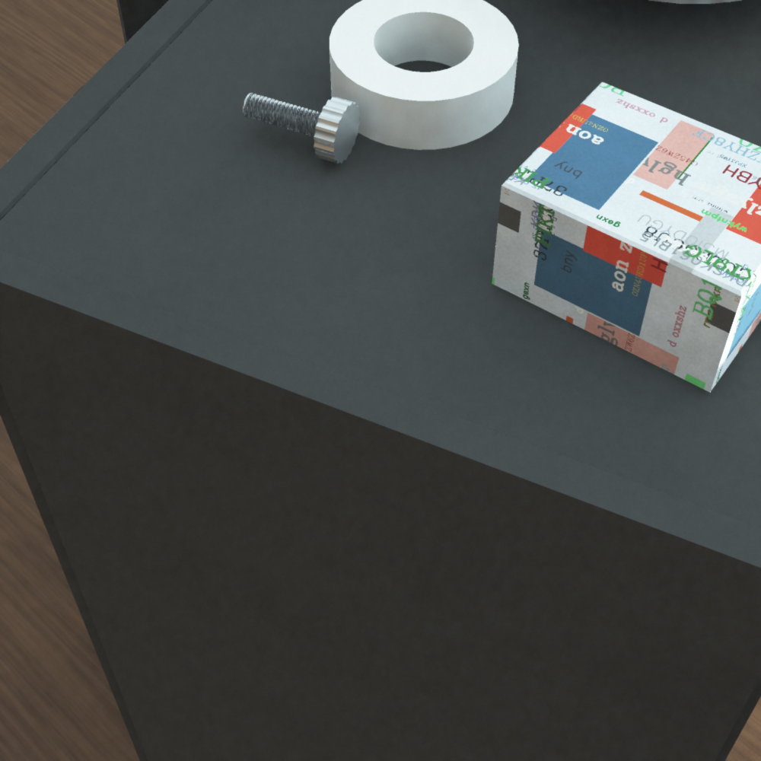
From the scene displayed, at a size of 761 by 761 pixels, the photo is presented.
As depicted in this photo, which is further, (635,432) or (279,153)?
(279,153)

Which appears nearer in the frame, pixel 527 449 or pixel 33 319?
pixel 527 449

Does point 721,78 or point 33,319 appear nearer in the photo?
point 33,319

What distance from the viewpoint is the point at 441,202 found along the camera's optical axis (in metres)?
0.368

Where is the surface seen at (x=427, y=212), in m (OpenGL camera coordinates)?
(0.014, 0.050, -0.365)

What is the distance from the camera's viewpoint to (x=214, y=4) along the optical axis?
0.433m

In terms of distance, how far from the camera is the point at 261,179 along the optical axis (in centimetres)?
37.4

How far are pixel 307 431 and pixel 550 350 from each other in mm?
70

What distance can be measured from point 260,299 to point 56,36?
3.575ft

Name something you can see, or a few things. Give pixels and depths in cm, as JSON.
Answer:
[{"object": "box", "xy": [639, 233], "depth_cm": 30.4}, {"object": "bolt", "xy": [323, 126], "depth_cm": 36.6}]

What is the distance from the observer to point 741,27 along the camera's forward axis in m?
0.423

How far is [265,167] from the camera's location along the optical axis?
378 millimetres

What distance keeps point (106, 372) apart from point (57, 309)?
0.082 feet

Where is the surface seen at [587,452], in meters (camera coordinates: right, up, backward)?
(0.052, -0.018, -0.309)

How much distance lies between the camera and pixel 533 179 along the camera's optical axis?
31.7 cm

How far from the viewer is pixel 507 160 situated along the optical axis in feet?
1.245

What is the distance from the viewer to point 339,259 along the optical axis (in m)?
0.352

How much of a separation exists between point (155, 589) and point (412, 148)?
196 millimetres
